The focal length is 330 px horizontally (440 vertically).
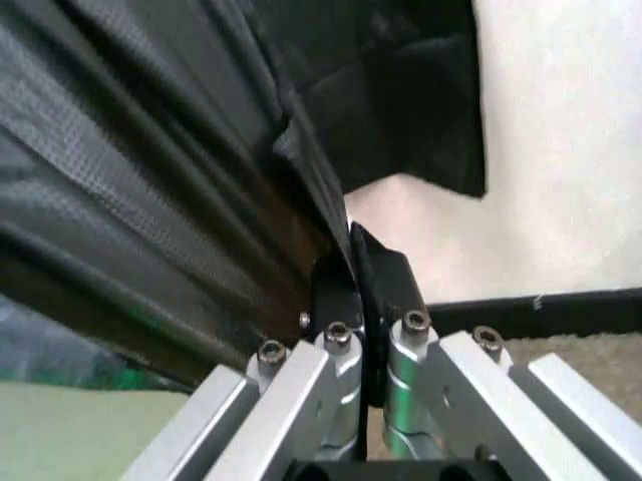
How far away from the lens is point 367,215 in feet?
1.488

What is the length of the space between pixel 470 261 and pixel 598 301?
14.8cm

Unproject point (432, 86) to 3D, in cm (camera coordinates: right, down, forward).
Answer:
(10.8, -11.1, 30.8)

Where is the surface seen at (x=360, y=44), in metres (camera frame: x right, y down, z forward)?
(0.046, -0.160, 0.350)

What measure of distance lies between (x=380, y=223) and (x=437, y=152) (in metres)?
0.131

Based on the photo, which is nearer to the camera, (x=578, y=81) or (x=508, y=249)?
(x=578, y=81)

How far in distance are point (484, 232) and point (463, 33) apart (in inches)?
8.23

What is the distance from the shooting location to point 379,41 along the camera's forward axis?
33.1 cm

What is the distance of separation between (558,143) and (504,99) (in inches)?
2.63

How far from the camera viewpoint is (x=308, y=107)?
15.37 inches

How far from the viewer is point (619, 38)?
294 mm

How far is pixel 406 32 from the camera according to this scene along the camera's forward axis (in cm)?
30.3

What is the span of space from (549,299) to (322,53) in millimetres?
364

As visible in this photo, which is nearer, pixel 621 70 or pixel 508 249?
pixel 621 70

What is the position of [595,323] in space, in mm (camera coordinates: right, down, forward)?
(348, 74, 407)

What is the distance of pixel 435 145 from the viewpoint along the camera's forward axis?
13.25 inches

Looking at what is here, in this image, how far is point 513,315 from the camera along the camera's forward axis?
1.449 feet

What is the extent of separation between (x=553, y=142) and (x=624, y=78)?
0.065m

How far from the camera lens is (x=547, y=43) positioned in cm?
31.1

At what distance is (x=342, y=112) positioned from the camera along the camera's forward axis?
1.274ft
